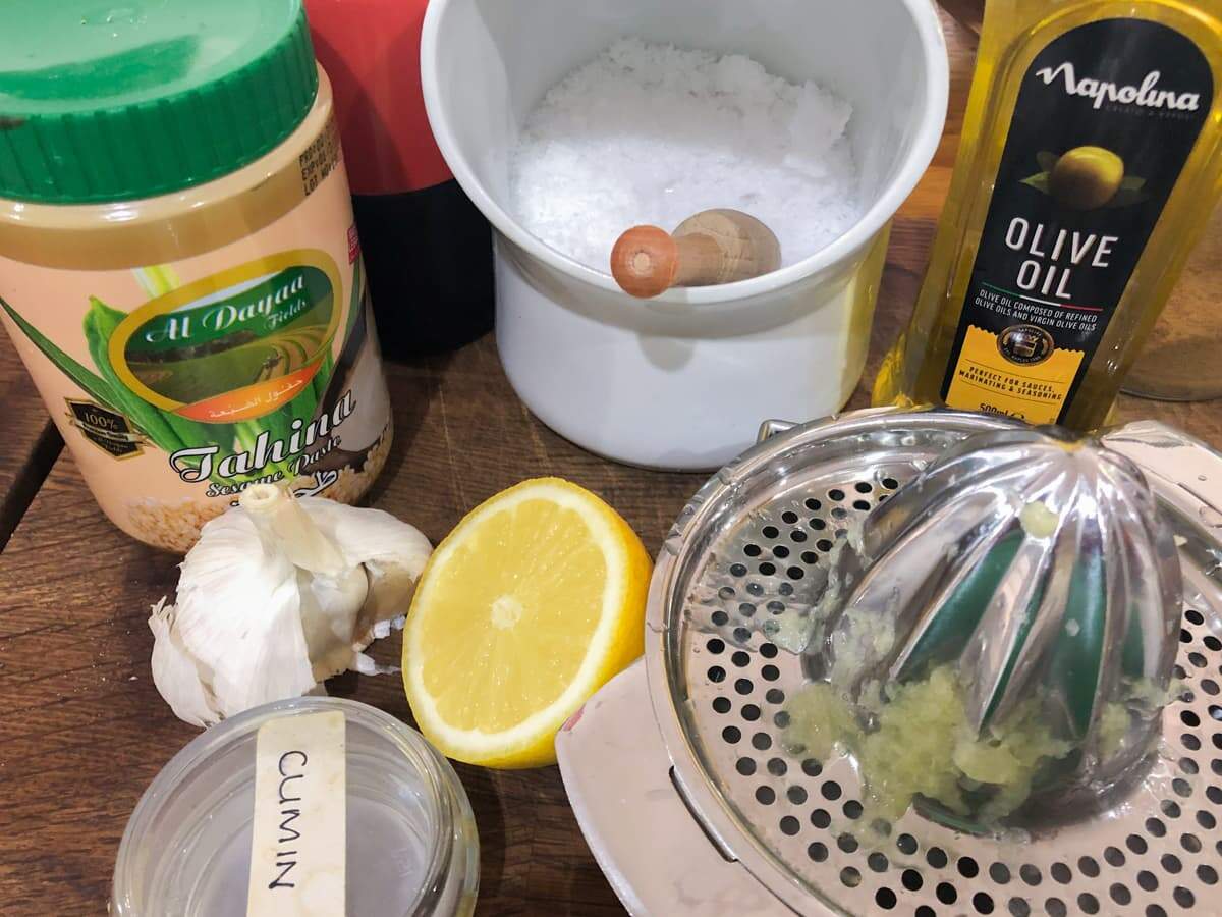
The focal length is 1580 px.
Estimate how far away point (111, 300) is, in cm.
31.2
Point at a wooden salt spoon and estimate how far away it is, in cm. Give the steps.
Location: (695, 253)
Edges: (611, 265), (778, 243)
Size in the image = sqrt((778 - 611)**2 + (265 - 243)**2) = 168 px
True size ~ 3.6 cm
Distance = focal length * true size / size in the image = 1580 * 3.6 / 168 = 33.9 cm
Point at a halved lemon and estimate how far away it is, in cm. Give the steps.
Location: (523, 623)
Edges: (447, 754), (594, 495)
Size in the image = sqrt((594 - 447)**2 + (754 - 495)**2) = 298 px
True size ~ 6.3 cm
Distance = focal length * true size / size in the image = 1580 * 6.3 / 298 = 33.4 cm
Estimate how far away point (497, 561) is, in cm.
34.6
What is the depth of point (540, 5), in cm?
38.9
